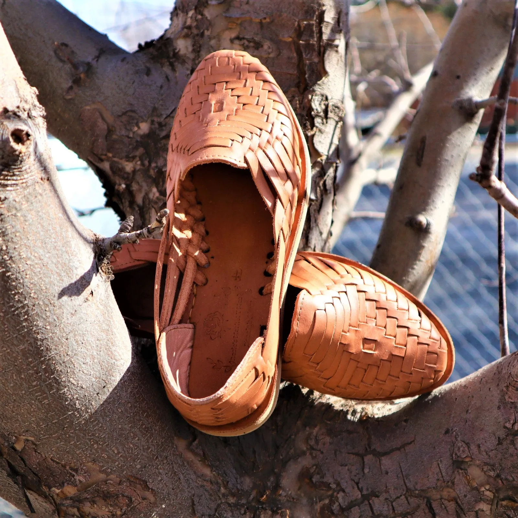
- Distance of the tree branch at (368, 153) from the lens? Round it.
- approximately 0.99 metres
